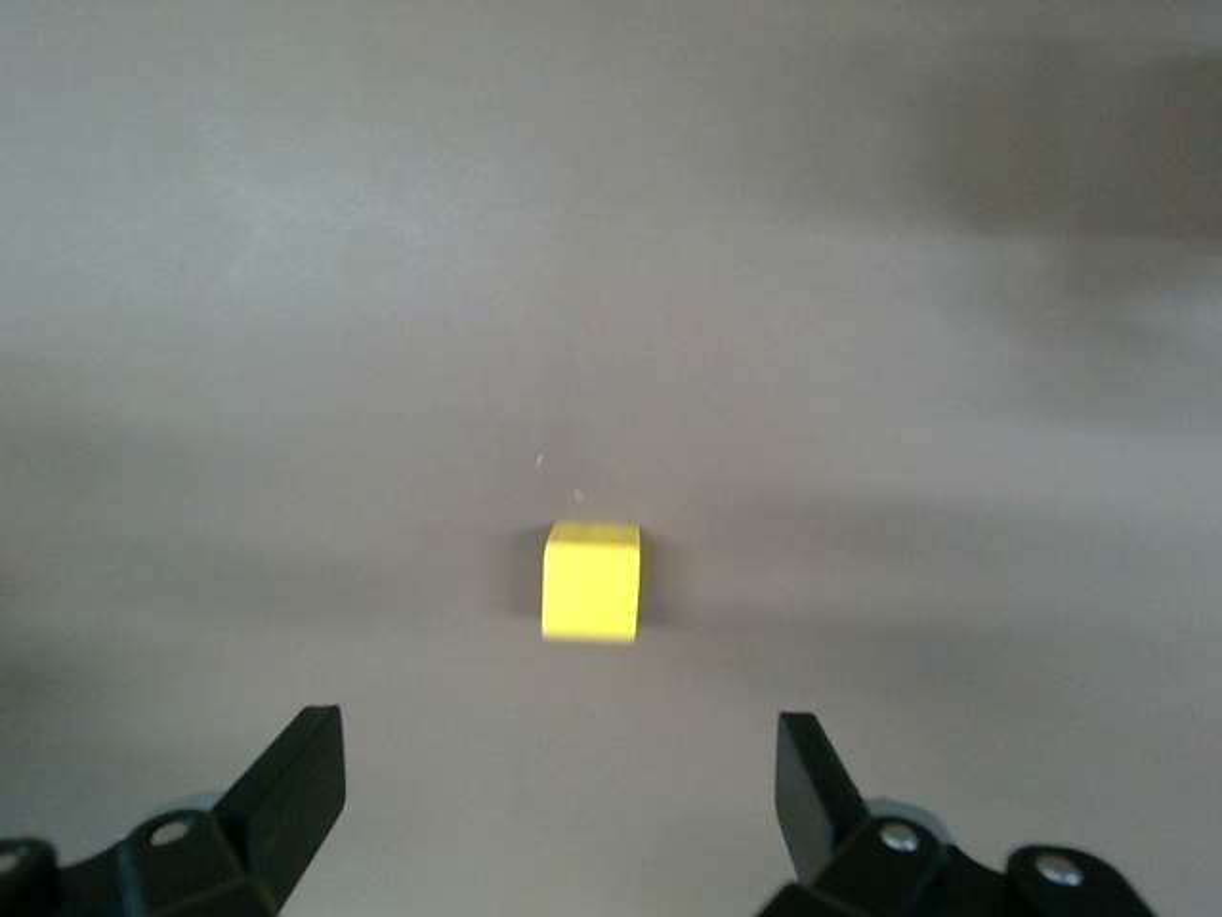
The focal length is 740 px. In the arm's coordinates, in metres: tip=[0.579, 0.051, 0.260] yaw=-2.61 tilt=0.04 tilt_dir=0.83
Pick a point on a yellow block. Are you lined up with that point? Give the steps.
Yellow block: at (592, 558)
Where the gripper would land: (610, 506)
Gap right in the image ≈ -0.007 m
Gap up in the image ≈ -0.017 m
Image right, in the arm's axes = (cos(yaw), sin(yaw)) = (cos(-2.61), sin(-2.61)) = (-0.862, -0.507)
Image up, in the arm's axes = (-sin(yaw), cos(yaw)) = (0.507, -0.862)
Move = gap right × image right + gap up × image up = -0.007 × (-0.862, -0.507) + (-0.017) × (0.507, -0.862) = (-0.003, 0.018) m
New position = tip + move = (0.579, 0.051) + (-0.003, 0.018) = (0.576, 0.069) m
Length of the move = √((-0.003)² + 0.018²) = 0.018 m
Lined up (within 0.02 m)? 0.018 < 0.02, so yes
